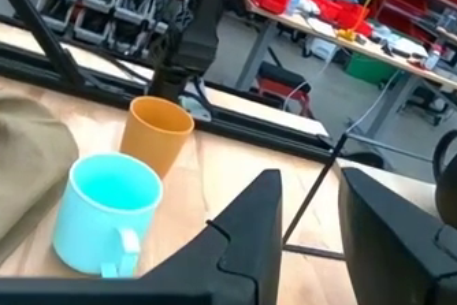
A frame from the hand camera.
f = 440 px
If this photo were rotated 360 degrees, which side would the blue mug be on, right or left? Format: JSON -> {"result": "left"}
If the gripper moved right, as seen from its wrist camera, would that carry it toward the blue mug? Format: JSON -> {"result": "no"}
